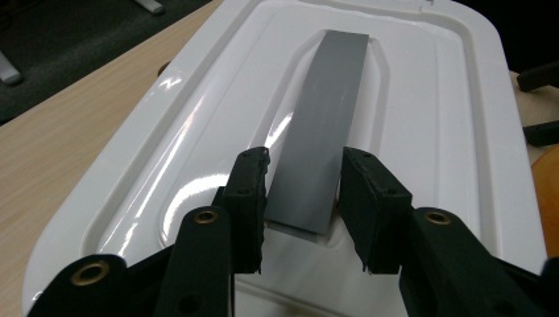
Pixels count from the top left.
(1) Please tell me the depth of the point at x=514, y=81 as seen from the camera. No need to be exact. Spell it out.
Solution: Thirty-five centimetres.
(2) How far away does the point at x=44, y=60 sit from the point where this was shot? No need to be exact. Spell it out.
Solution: One hundred thirty-seven centimetres.
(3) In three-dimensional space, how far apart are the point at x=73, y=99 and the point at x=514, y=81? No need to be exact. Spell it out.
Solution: Fifty-two centimetres.
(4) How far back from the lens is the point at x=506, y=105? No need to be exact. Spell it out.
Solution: Eighteen centimetres.
